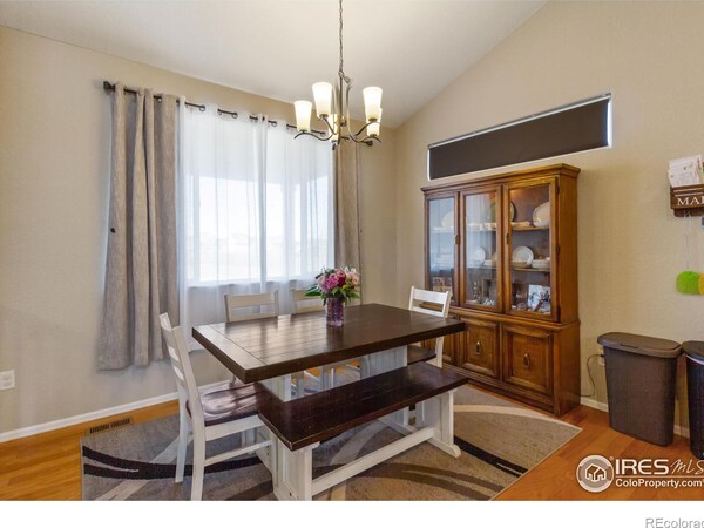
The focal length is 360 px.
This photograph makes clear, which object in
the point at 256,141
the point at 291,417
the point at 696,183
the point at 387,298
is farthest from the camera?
the point at 387,298

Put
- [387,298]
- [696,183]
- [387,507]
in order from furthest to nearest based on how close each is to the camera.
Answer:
[387,298] > [696,183] > [387,507]

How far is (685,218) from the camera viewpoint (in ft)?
7.76

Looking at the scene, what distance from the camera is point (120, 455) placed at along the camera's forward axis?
2.10 metres

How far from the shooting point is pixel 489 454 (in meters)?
2.14

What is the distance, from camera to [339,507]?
1.32 m

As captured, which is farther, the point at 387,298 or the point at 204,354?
the point at 387,298

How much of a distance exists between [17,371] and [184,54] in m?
2.51

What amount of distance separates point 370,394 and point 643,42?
3011 mm

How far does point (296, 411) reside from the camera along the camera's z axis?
1741 millimetres

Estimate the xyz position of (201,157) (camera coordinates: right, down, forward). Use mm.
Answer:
(-1247, -876, 2906)

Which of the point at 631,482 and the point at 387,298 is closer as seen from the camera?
the point at 631,482

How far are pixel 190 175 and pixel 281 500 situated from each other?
7.80 ft

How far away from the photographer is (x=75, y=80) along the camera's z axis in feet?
8.00

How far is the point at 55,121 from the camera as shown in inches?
93.9

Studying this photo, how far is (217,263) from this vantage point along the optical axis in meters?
3.00

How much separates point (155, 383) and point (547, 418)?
299 cm

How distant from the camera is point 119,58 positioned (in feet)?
8.48

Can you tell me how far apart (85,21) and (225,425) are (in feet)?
8.79

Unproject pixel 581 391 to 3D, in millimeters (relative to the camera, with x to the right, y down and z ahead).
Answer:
(1815, 1010, 2857)

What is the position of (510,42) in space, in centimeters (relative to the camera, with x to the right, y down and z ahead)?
(142, -198, 321)

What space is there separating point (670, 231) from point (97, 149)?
4.02 meters
